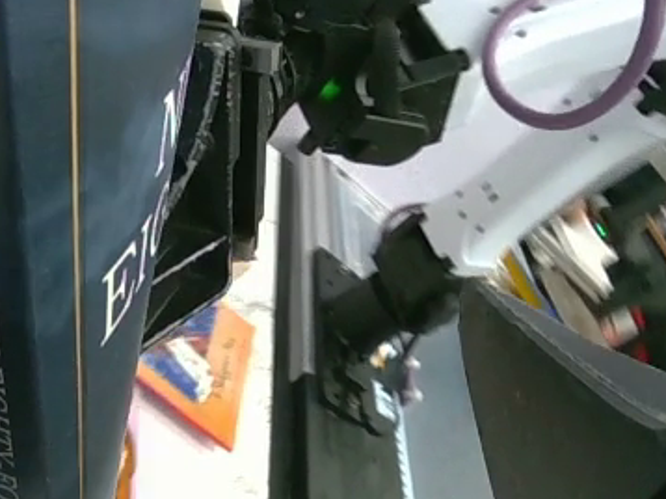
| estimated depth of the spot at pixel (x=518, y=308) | 127 mm |
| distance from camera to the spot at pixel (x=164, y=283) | 246 mm |
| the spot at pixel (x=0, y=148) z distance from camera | 64 mm |
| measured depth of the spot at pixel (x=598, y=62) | 413 mm |
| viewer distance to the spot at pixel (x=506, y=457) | 126 mm |
